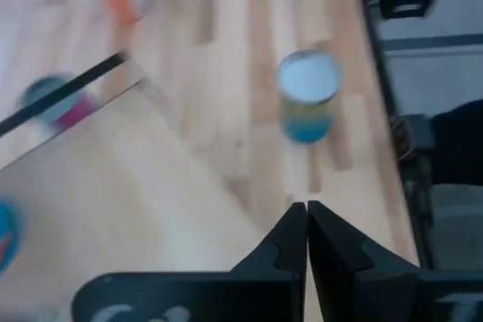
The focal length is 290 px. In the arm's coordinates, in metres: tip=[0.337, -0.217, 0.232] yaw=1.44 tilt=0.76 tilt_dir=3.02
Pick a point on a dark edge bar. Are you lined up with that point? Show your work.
Dark edge bar: at (419, 224)
Spot straight below the gripper: (290, 265)
Offset right in the picture ≈ 0.154 m
Offset up in the picture ≈ 0.043 m
Picture right, in the arm's axes = (cos(yaw), sin(yaw)) = (cos(1.44), sin(1.44)) = (0.130, 0.991)
Picture up, in the arm's axes = (-sin(yaw), cos(yaw)) = (-0.991, 0.130)
Move = offset right * picture right + offset up * picture up = 0.154 * (0.130, 0.991) + 0.043 * (-0.991, 0.130) = (-0.023, 0.158) m
New position = tip + move = (0.337, -0.217) + (-0.023, 0.158) = (0.314, -0.059) m
Length of the move = sqrt((-0.023)^2 + 0.158^2) = 0.160 m
Lined up (within 0.02 m)? 0.160 >= 0.02, so no
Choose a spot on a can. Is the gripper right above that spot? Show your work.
Can: at (309, 77)
Spot straight below the gripper: (290, 265)
Offset right in the picture ≈ 0.022 m
Offset up in the picture ≈ 0.179 m
Picture right, in the arm's axes = (cos(yaw), sin(yaw)) = (cos(1.44), sin(1.44)) = (0.130, 0.991)
Picture up, in the arm's axes = (-sin(yaw), cos(yaw)) = (-0.991, 0.130)
Move = offset right * picture right + offset up * picture up = 0.022 * (0.130, 0.991) + 0.179 * (-0.991, 0.130) = (-0.175, 0.045) m
New position = tip + move = (0.337, -0.217) + (-0.175, 0.045) = (0.162, -0.172) m
Length of the move = sqrt((-0.175)^2 + 0.045^2) = 0.181 m
Lined up (within 0.02 m)? 0.181 >= 0.02, so no
